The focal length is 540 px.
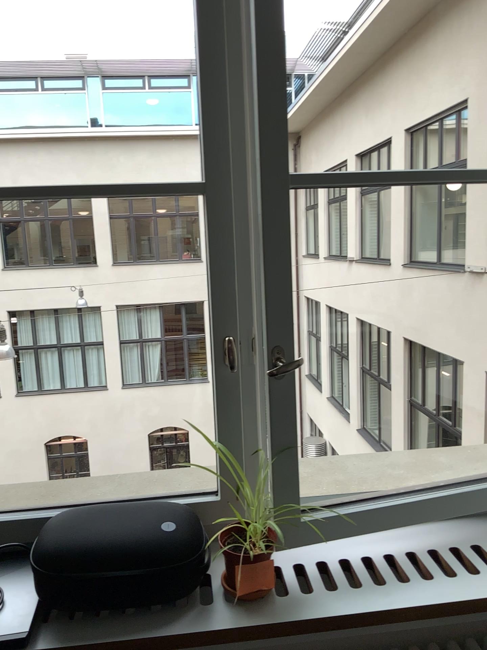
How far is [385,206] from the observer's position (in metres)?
3.07

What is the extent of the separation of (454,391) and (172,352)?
1311mm

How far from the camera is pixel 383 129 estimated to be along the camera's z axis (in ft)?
9.77

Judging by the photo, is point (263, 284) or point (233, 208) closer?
point (263, 284)

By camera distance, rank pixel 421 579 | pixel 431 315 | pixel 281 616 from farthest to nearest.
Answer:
1. pixel 431 315
2. pixel 421 579
3. pixel 281 616

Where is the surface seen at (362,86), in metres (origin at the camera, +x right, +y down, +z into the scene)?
(0.71, -1.36, 3.17)

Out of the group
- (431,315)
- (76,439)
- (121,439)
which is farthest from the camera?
(121,439)

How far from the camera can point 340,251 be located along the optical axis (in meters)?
3.46

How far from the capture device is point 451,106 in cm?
210

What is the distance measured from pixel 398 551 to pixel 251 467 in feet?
1.21

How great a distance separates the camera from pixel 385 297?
120 inches

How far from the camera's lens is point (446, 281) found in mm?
2107

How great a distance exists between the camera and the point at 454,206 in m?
2.07

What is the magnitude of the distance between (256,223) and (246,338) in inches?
10.0

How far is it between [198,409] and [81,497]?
1.43 meters

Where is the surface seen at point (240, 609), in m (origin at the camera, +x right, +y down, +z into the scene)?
(0.00, 0.55, 1.02)

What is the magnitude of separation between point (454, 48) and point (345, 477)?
1737 mm

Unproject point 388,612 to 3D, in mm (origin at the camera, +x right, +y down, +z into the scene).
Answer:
(276, 557, 1022)

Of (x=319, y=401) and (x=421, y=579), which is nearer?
(x=421, y=579)

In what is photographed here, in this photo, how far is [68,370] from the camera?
12.0 feet

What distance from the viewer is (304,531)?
1.15 metres

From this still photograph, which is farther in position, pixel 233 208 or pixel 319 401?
pixel 319 401

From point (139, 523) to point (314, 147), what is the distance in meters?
3.08
